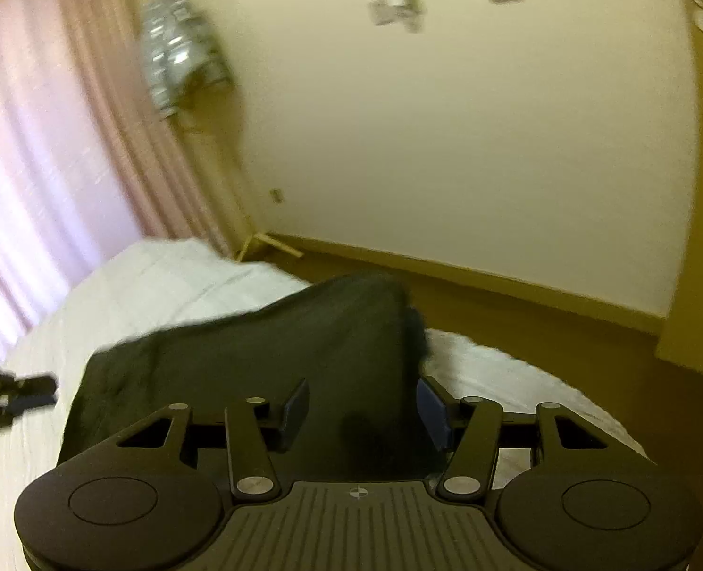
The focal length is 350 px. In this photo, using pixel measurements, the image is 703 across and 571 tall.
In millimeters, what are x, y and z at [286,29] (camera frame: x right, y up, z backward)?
(-257, 1013, -1106)

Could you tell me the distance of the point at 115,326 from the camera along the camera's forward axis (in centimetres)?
63.0

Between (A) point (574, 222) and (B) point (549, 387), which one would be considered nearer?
(B) point (549, 387)

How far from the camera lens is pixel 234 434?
0.076m

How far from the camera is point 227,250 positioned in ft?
6.025

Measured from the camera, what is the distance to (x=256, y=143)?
163.7cm

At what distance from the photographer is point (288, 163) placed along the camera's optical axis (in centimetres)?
157.3

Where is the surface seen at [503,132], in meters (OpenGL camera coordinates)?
(0.430, 0.443, -0.875)

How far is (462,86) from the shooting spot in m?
0.870

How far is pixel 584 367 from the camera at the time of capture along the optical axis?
860 millimetres

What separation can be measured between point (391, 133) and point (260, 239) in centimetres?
105.6

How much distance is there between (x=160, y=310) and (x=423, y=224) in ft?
3.185

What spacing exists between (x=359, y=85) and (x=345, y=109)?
120mm

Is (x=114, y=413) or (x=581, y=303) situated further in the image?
(x=581, y=303)

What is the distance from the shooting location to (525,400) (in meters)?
0.267

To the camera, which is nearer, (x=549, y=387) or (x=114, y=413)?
(x=114, y=413)

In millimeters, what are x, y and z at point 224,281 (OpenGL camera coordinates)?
(-227, 10, -604)

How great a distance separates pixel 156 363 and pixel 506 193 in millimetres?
1032

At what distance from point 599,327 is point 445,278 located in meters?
0.628

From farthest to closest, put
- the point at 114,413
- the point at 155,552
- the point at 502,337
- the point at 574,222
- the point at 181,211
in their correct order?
the point at 181,211 → the point at 502,337 → the point at 574,222 → the point at 114,413 → the point at 155,552

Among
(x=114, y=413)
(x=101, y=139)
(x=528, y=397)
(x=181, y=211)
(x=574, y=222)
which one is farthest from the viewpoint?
(x=181, y=211)

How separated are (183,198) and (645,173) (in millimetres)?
1886

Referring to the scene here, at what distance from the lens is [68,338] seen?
0.695 meters
